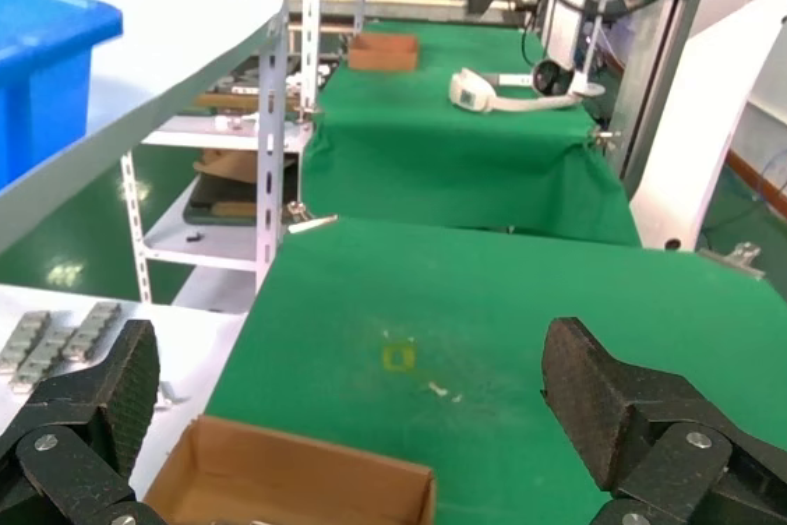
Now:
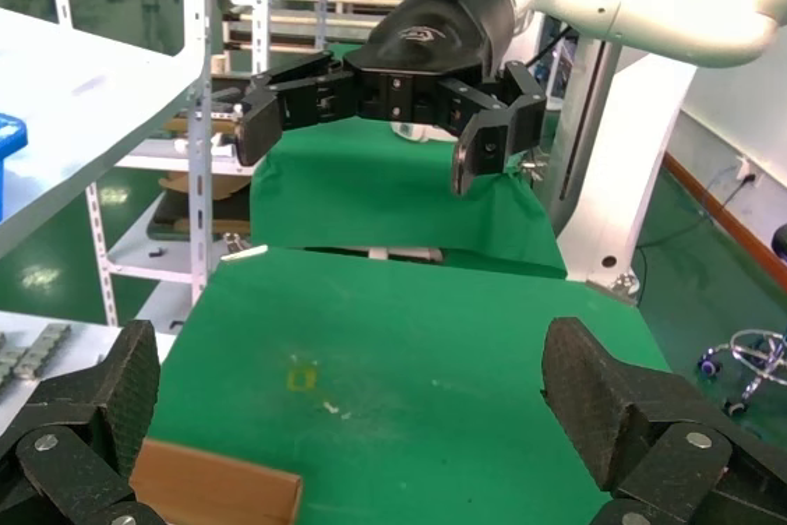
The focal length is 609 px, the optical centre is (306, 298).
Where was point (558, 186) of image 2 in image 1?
[618, 166]
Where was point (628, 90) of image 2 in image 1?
[701, 57]
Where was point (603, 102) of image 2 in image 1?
[672, 71]
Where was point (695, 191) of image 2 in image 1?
[747, 176]
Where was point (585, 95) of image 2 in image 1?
[651, 65]
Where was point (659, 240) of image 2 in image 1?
[712, 227]
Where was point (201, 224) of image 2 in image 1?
[270, 188]
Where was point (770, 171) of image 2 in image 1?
out of view
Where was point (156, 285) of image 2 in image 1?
[192, 271]
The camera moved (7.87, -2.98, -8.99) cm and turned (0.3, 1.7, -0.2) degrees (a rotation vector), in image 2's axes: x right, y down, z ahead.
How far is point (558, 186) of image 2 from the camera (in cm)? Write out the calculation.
Match in image 1: (618, 166)
Lens distortion: small
With the camera's turn undone = (618, 166) rotated by (-0.3, -1.7, 0.2) degrees = (596, 172)
Disparity in x = 596 - 558 = 38 px
Pixels from centre = 596 - 306 = 290 px
Depth = (focal length * move right - pixels from centre * move ahead) / disparity = (609 * 7.87 - 290 * (-8.99)) / 38 = (4792.83 - (-2607.1)) / 38 = 7399.93 / 38 = 194.7 cm
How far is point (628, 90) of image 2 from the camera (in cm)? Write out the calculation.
Match in image 1: (701, 57)
Lens distortion: small
With the camera's turn undone = (701, 57) rotated by (-0.3, -1.7, 0.2) degrees = (676, 66)
Disparity in x = 676 - 628 = 48 px
Pixels from centre = 676 - 306 = 370 px
Depth = (focal length * move right - pixels from centre * move ahead) / disparity = (609 * 7.87 - 370 * (-8.99)) / 48 = (4792.83 - (-3326.3)) / 48 = 8119.13 / 48 = 169.1 cm
